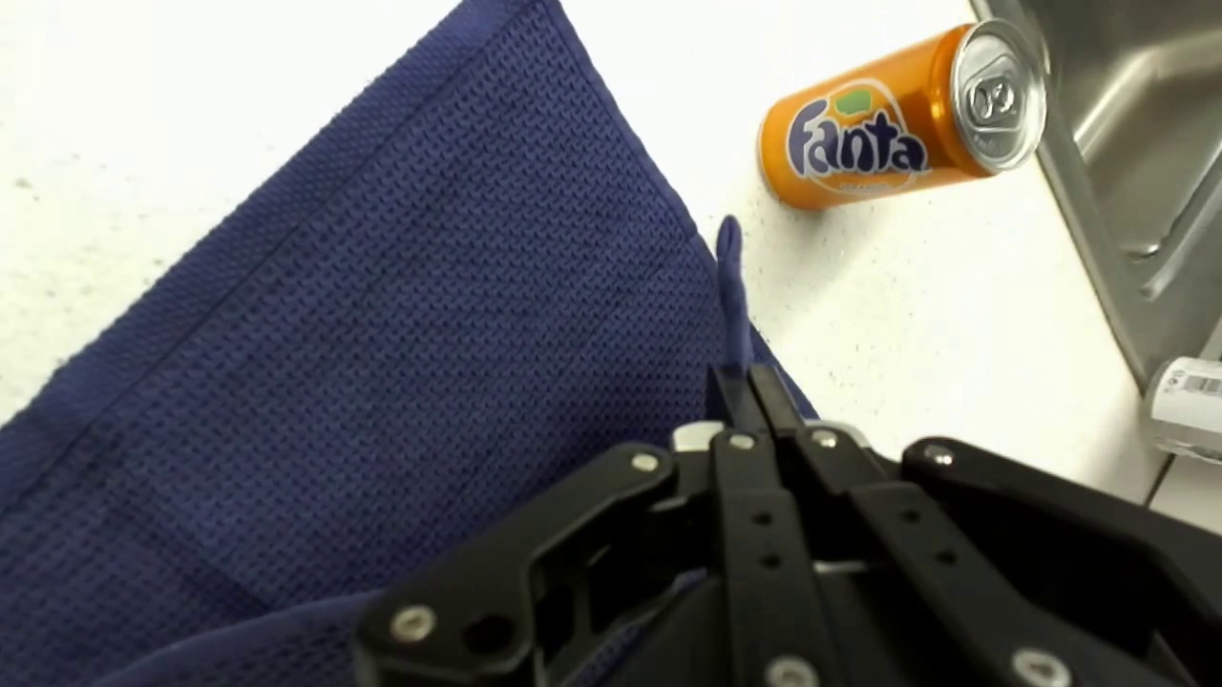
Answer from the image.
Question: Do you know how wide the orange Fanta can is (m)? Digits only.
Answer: 0.052

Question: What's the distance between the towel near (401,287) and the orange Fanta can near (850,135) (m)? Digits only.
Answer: 0.184

